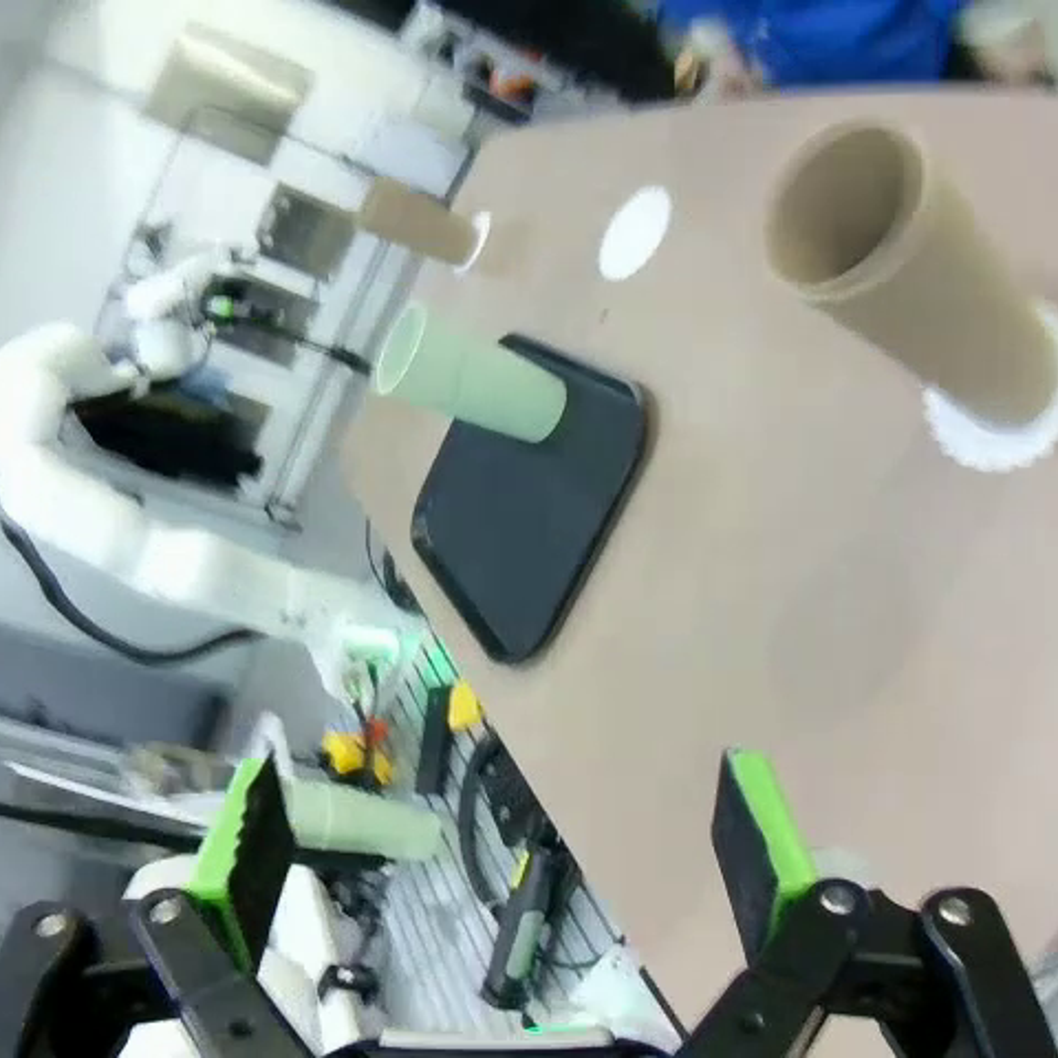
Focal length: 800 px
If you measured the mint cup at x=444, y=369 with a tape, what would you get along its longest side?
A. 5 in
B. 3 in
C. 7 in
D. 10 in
C
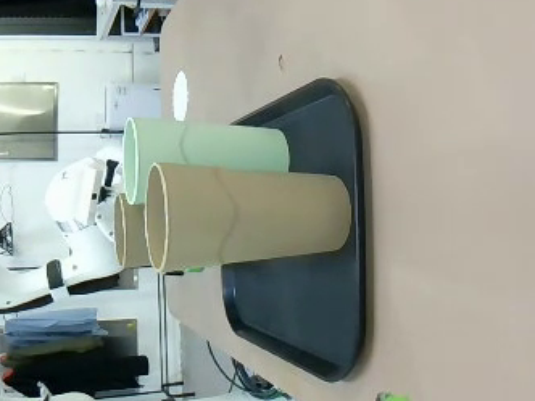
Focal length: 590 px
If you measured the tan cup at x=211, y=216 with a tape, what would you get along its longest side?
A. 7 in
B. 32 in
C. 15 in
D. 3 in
A
